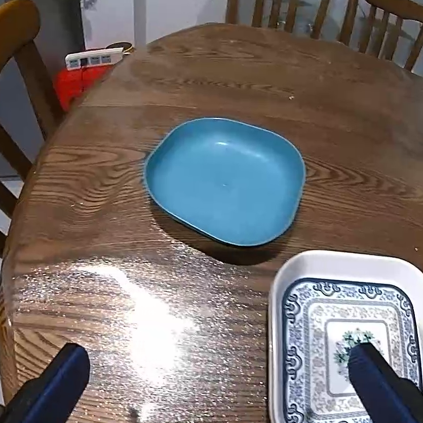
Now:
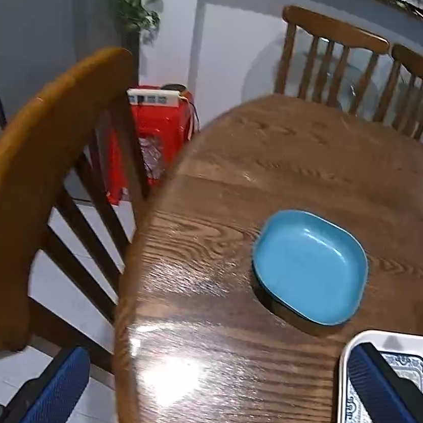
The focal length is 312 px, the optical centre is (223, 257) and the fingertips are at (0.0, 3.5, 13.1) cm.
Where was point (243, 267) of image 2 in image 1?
[141, 189]
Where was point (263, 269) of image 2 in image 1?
[160, 188]
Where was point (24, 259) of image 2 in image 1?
out of view
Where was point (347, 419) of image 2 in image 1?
[287, 379]
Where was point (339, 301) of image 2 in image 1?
[268, 217]
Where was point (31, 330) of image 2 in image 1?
out of view
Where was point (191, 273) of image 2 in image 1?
[80, 205]
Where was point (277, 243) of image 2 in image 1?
[184, 158]
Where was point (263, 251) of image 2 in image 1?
[161, 168]
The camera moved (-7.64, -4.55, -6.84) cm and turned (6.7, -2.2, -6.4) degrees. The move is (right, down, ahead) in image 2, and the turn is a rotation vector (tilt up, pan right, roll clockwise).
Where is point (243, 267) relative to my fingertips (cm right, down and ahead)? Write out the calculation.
Match in image 1: (141, 189)
Lens distortion: small
With the camera's turn undone = (141, 189) rotated by (-6.7, 2.2, 6.4) degrees = (161, 219)
Parallax in x = 161 - 243 = -82 px
Pixels from centre = 161 - 223 = -62 px
Depth = (focal length · move right - pixels from centre · move ahead) / parallax = (312 · (-7.64) - (-62) · (-6.84)) / (-82) = (-2383.68 - 424.08) / (-82) = -2807.76 / (-82) = 34.2 cm
Right of the camera = (x - centre x) · depth / focal length = (243 - 223) · 34.2 / 312 = 2.2 cm
Down from the camera = (y - centre y) · depth / focal length = (267 - 257) · 34.2 / 312 = 1.1 cm
Offset = (right, down, depth) - fingertips = (2.2, 1.1, 34.2) - (0.0, 3.5, 13.1) = (2.2, -2.4, 21.1) cm
Between the fingers? no
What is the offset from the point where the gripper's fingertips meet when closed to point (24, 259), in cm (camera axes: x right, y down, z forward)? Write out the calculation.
Match in image 1: out of view, so can't triangulate
Depth ≈ 22.3 cm
Right of the camera ≈ -16.7 cm
Down from the camera ≈ 0.2 cm
Offset = (right, down, depth) - fingertips = (-16.7, 0.2, 22.3) - (0.0, 3.5, 13.1) = (-16.7, -3.3, 9.2) cm
Between the fingers? no
